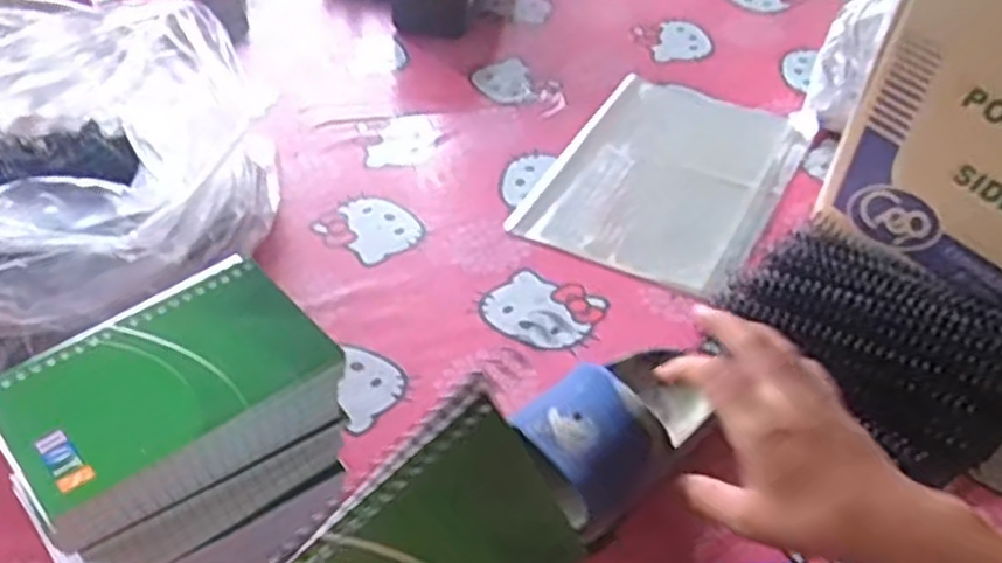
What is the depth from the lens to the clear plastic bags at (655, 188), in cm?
70.4
